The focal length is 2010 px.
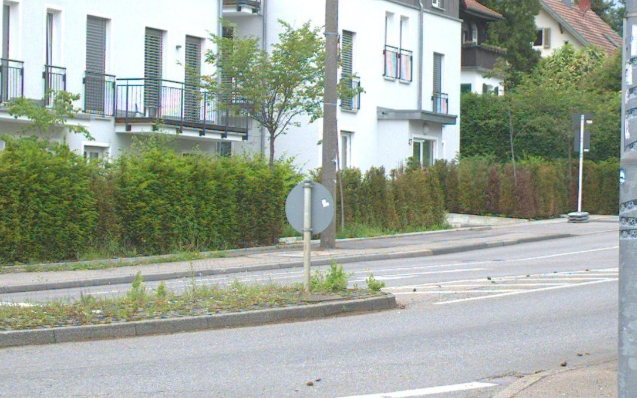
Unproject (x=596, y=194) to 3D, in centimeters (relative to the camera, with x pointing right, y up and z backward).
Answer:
(780, 13, -5648)

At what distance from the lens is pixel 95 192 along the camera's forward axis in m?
34.6

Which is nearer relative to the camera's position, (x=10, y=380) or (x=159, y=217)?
(x=10, y=380)

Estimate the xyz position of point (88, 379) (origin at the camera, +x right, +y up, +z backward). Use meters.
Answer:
(-1.71, -1.34, -15.00)

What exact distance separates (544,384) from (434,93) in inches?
2052

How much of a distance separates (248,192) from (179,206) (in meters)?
2.30

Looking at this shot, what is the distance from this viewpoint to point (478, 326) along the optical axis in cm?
2009

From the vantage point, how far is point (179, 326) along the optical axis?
18.8 m

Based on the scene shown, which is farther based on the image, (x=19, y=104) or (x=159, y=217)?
(x=19, y=104)

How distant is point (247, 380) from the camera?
14995 mm

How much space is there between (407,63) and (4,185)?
3245cm

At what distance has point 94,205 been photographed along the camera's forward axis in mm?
34719

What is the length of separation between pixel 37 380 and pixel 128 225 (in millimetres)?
20918

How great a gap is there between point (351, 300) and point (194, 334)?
3.35 meters

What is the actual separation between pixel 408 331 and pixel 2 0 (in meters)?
26.0

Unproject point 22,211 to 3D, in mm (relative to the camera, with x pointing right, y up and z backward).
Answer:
(-4898, -200, -33312)

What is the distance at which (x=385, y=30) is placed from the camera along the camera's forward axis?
6205 cm

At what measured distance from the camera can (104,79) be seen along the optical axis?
47858 millimetres

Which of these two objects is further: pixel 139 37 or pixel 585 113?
pixel 585 113

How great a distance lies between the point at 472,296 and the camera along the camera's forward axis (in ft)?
80.9

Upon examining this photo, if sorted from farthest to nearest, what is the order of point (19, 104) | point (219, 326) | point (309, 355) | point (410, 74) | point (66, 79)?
point (410, 74)
point (66, 79)
point (19, 104)
point (219, 326)
point (309, 355)

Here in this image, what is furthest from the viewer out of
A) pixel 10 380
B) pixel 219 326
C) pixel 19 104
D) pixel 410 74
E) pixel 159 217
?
pixel 410 74

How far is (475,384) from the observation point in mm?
14907
